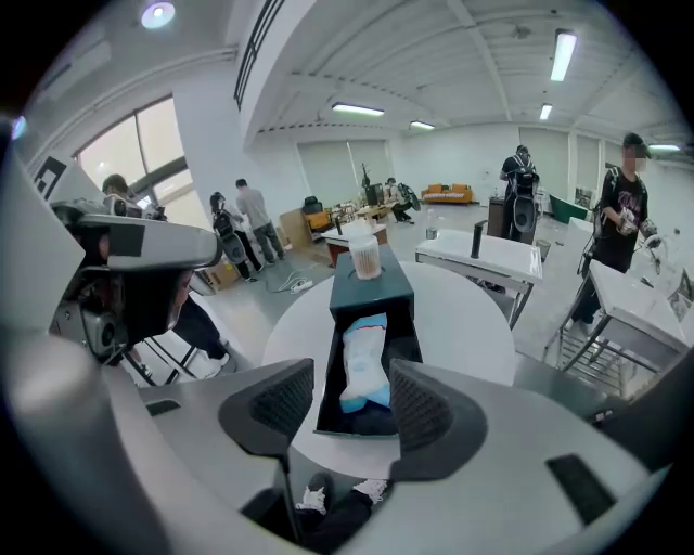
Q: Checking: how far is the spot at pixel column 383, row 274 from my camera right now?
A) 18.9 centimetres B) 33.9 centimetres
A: B
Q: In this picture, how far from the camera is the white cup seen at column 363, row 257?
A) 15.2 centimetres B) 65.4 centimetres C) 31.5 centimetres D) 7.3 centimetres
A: C
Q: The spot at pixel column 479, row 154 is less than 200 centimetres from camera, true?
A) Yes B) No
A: B
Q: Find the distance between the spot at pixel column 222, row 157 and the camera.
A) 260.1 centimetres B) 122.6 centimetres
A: A
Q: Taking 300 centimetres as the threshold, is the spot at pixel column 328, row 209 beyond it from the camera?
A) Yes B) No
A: A
